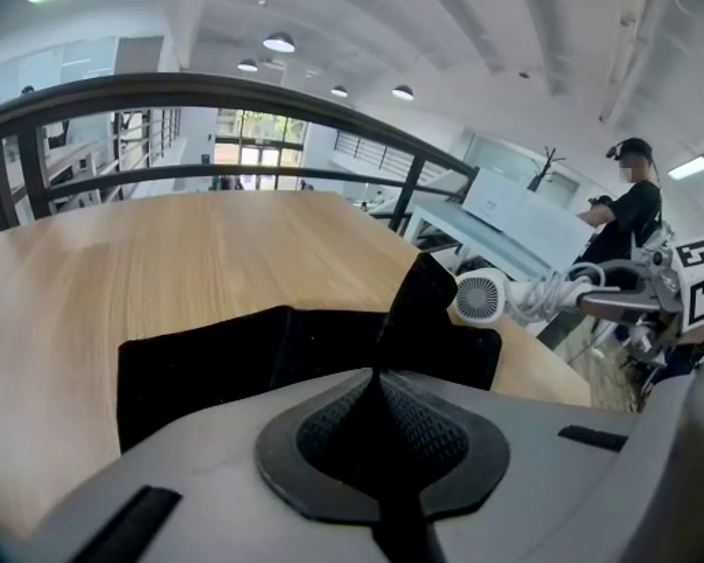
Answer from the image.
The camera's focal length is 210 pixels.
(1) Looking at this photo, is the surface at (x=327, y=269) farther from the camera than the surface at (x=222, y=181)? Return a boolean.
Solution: false
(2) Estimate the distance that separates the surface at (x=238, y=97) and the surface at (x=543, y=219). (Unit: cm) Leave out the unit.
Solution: 118.3
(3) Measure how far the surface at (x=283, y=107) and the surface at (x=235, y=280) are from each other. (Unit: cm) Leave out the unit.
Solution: 51.5
